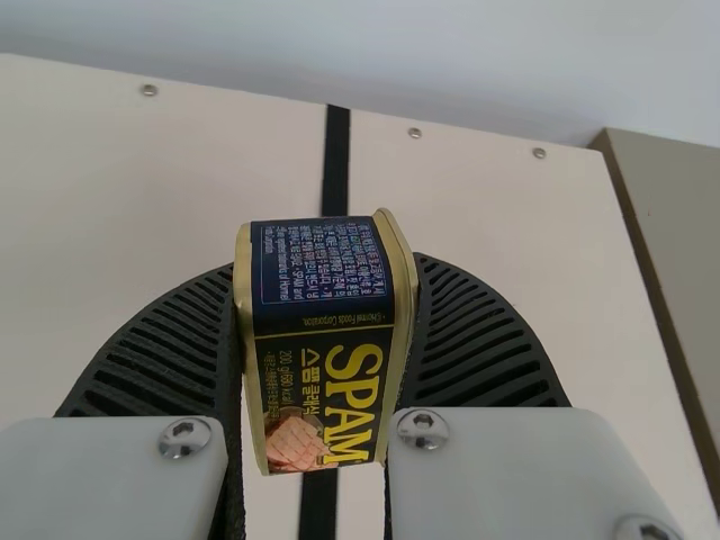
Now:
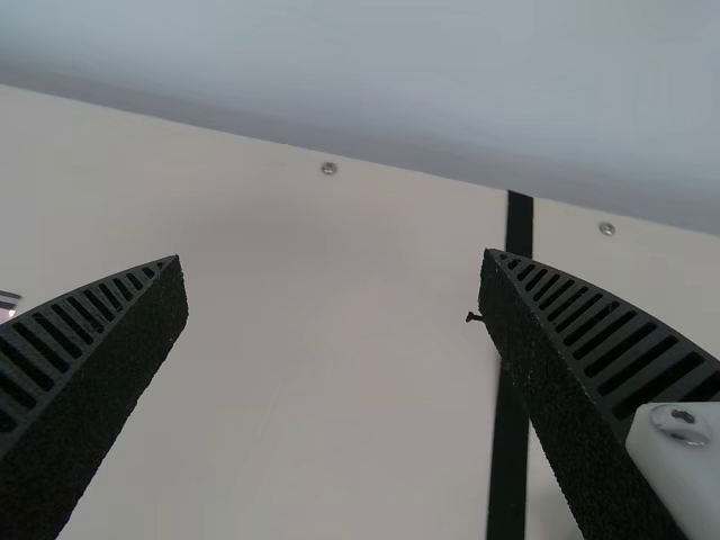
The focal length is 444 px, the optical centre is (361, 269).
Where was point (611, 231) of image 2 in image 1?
[418, 135]
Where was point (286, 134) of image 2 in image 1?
[106, 64]
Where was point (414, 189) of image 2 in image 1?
[236, 107]
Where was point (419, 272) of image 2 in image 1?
[241, 180]
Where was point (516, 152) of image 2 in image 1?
[335, 72]
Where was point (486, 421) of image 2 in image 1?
hidden
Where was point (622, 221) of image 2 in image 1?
[430, 126]
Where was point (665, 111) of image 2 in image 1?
[449, 26]
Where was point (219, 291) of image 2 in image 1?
[34, 211]
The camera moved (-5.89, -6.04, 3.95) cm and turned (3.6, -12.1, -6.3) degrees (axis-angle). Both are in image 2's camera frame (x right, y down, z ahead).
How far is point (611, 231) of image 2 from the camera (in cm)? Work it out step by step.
Match in image 1: (418, 135)
Lens distortion: small
With the camera's turn undone = (418, 135) rotated by (-3.6, 12.1, 6.3) degrees = (529, 171)
Parallax in x = 529 - 611 = -82 px
Pixels from centre = 529 - 361 = 168 px
Depth = (focal length * move right - pixels from centre * move ahead) / parallax = (444 * (-5.89) - 168 * 3.95) / (-82) = (-2615.16 - 663.6) / (-82) = -3278.76 / (-82) = 40.0 cm
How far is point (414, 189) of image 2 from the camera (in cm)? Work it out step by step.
Match in image 1: (236, 107)
Lens distortion: small
With the camera's turn undone = (236, 107) rotated by (-3.6, 12.1, 6.3) degrees = (350, 135)
Parallax in x = 350 - 414 = -64 px
Pixels from centre = 350 - 361 = -11 px
Depth = (focal length * move right - pixels from centre * move ahead) / parallax = (444 * (-5.89) - (-11) * 3.95) / (-64) = (-2615.16 - (-43.45)) / (-64) = -2571.71 / (-64) = 40.2 cm
